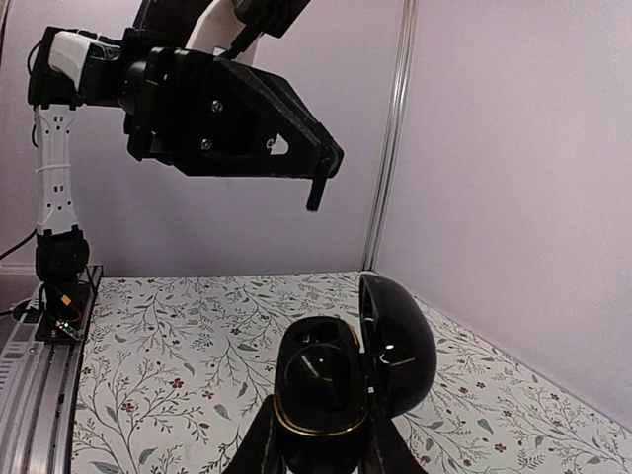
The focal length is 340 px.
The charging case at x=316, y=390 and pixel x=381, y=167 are 36 inches apart.
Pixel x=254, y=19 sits 6 inches from the camera.
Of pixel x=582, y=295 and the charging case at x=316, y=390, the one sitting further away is pixel x=582, y=295.
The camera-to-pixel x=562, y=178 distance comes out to 20 inches.
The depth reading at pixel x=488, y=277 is 25 inches.
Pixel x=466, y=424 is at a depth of 15 inches.
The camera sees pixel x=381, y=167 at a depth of 37 inches.
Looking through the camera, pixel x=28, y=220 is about 22 inches away.
